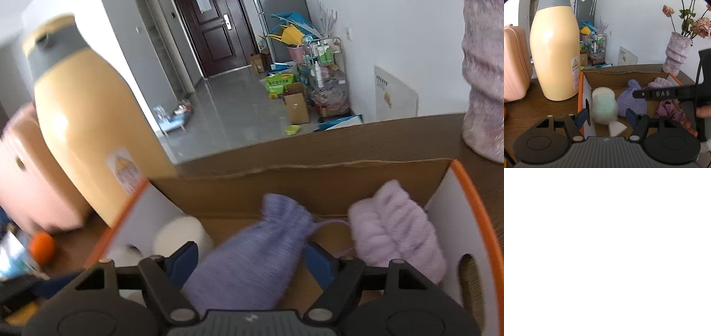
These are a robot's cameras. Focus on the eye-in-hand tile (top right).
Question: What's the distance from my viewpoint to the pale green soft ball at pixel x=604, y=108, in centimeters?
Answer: Approximately 20.2 cm

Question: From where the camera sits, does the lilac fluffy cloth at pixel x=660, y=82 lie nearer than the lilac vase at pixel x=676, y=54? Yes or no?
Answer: Yes

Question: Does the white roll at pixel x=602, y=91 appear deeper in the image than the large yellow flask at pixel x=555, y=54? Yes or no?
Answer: Yes

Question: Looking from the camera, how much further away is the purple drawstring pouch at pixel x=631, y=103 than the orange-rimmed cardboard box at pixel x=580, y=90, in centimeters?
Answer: Approximately 3.3 cm

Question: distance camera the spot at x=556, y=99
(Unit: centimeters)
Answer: Approximately 25.2 cm

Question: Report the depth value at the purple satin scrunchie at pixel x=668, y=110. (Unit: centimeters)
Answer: Approximately 20.7 cm

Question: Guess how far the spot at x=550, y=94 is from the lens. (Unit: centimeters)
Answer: Approximately 24.3 cm

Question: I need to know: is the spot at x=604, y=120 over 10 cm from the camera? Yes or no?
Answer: Yes

